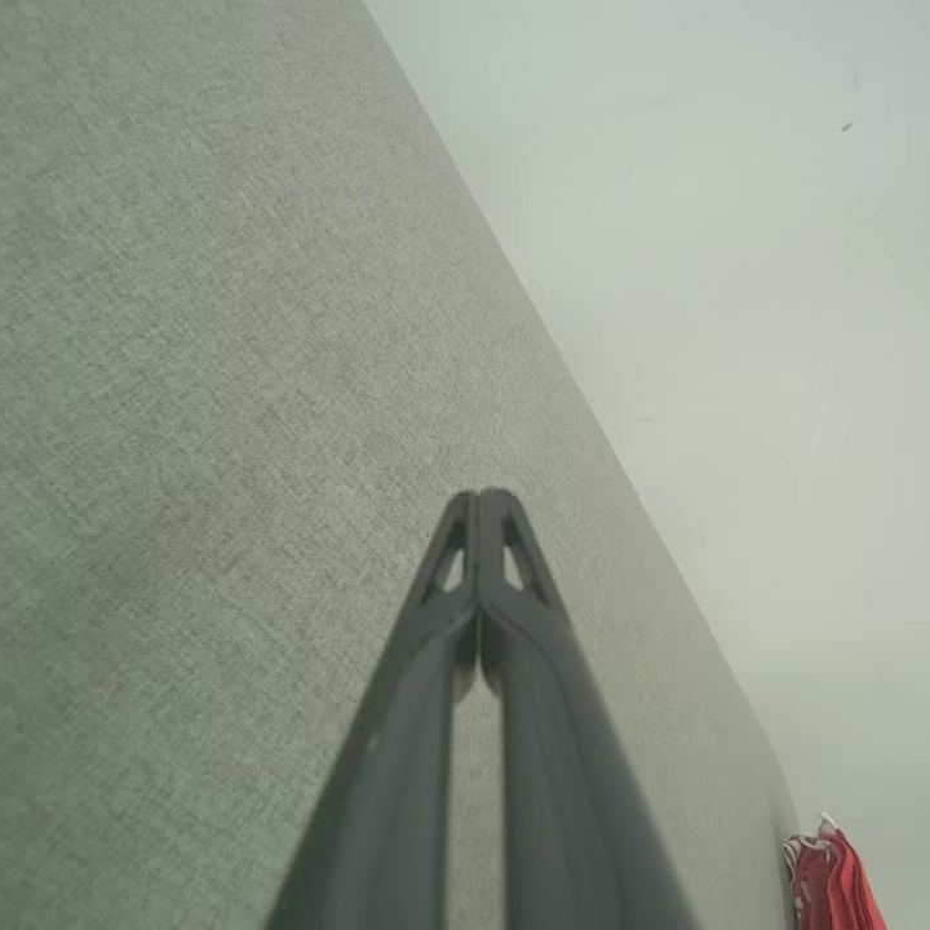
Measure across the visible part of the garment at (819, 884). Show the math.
Actual size ≈ 6.6 cm
Opposite edges: (791, 895), (863, 868)
Size in the image = sqrt((863 - 791)^2 + (895 - 868)^2) = 77 px
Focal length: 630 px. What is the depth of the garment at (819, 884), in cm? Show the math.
Depth = focal length * actual size / size in the image = 630 * 6.6 / 77 = 54.0 cm
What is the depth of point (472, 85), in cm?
53.4
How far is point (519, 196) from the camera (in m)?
0.577
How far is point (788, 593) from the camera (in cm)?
76.1
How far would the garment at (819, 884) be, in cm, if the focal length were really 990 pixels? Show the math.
Depth = focal length * actual size / size in the image = 990 * 6.6 / 77 = 84.9 cm
